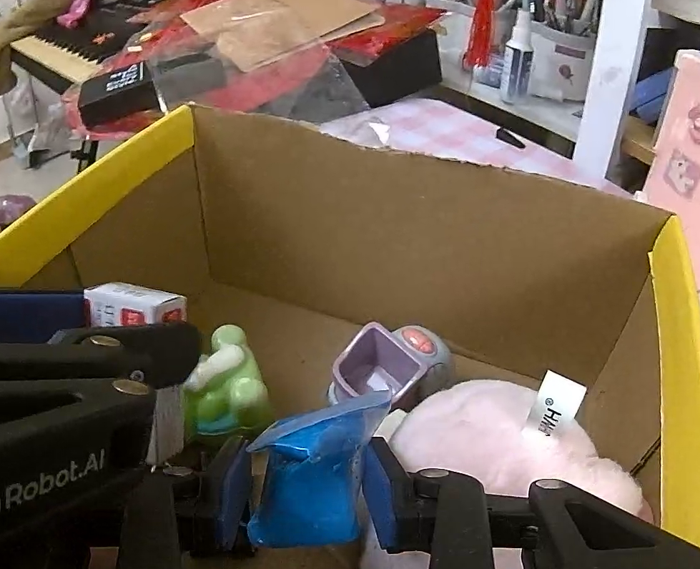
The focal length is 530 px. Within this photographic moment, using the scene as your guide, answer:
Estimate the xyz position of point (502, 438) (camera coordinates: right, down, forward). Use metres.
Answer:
(0.039, 0.038, 0.127)

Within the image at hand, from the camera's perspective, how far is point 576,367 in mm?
252

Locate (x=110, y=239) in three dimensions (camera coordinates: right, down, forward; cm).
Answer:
(-10.4, -2.1, 21.7)

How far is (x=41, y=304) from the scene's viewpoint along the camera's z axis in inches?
5.33

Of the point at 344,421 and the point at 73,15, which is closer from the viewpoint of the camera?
the point at 344,421

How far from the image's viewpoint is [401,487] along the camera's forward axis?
9.7 centimetres

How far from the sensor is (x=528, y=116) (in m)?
0.57

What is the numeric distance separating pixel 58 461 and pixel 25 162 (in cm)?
239.2

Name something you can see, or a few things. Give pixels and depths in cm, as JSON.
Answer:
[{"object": "white tag", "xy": [555, 404], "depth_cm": 11.3}, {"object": "red button", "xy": [417, 340], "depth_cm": 23.0}]

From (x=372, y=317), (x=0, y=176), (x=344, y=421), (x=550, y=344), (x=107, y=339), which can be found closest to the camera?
(x=107, y=339)

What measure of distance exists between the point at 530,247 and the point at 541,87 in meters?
0.45

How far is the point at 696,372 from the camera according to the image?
0.426 feet

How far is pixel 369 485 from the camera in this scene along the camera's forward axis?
11.4 centimetres

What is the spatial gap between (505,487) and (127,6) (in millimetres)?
1018

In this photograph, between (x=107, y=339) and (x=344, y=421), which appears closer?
(x=107, y=339)

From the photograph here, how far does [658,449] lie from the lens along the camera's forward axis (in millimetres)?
137

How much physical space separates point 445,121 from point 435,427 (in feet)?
1.48

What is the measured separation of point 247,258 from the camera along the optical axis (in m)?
0.29
